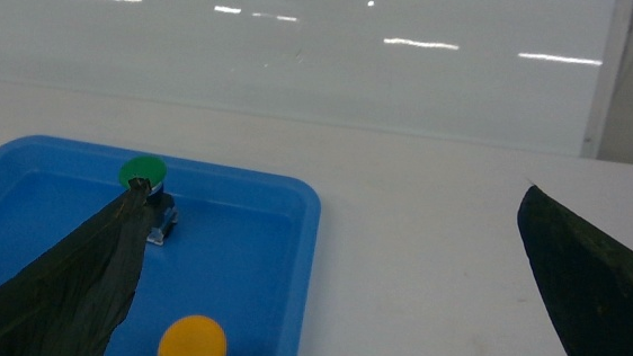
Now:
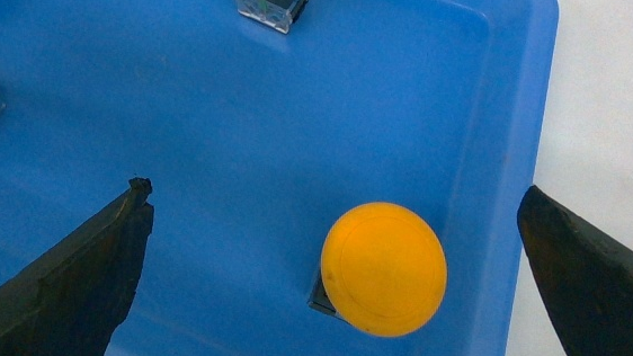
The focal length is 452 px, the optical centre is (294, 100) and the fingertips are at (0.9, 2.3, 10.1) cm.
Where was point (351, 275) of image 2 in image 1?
[172, 353]
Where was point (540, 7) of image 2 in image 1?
[310, 205]
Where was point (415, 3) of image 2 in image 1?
[245, 215]
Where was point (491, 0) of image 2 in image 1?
[287, 206]
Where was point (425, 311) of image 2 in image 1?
out of view
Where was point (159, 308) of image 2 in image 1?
out of view
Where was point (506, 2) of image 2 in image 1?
[294, 206]
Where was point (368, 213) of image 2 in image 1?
[185, 319]
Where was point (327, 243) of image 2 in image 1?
[161, 340]
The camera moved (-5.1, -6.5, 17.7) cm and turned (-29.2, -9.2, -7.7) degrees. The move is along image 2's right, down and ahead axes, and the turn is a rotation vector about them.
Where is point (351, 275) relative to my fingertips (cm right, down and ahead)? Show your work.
In image 1: (172, 353)
Lens distortion: small
Without the rotation = (172, 353) rotated by (29.2, 9.2, 7.7) degrees = (245, 86)
Disparity in y = 86 − 275 = -189 px
Pixels from centre = 86 − 100 = -14 px
Depth = (focal length × move down − pixels from centre × move ahead) ÷ disparity = (452 × (-6.5) − (-14) × 17.7) ÷ (-189) = (-2938 − (-247.8)) ÷ (-189) = -2690.2 ÷ (-189) = 14.2 cm
Right of the camera = (x − centre x) × depth ÷ focal length = (351 − 294) × 14.2 ÷ 452 = 1.8 cm
Down from the camera = (y − centre y) × depth ÷ focal length = (275 − 100) × 14.2 ÷ 452 = 5.5 cm
Offset = (right, down, depth) − fingertips = (1.8, 5.5, 14.2) − (0.9, 2.3, 10.1) = (0.9, 3.2, 4.1) cm
Between the fingers? no
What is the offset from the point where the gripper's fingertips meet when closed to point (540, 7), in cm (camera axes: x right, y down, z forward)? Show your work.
In image 1: (310, 205)
Lens distortion: small
Without the rotation = (310, 205) rotated by (29.2, 9.2, 7.7) degrees = (387, -24)
Disparity in x = 387 − 540 = -153 px
Pixels from centre = 387 − 294 = 93 px
Depth = (focal length × move right − pixels from centre × move ahead) ÷ disparity = (452 × (-5.1) − 93 × 17.7) ÷ (-153) = (-2305.2 − 1646.1) ÷ (-153) = -3951.3 ÷ (-153) = 25.8 cm
Right of the camera = (x − centre x) × depth ÷ focal length = (540 − 294) × 25.8 ÷ 452 = 14.0 cm
Down from the camera = (y − centre y) × depth ÷ focal length = (7 − 100) × 25.8 ÷ 452 = -5.3 cm
Offset = (right, down, depth) − fingertips = (14.0, -5.3, 25.8) − (0.9, 2.3, 10.1) = (13.1, -7.6, 15.7) cm
Between the fingers? no
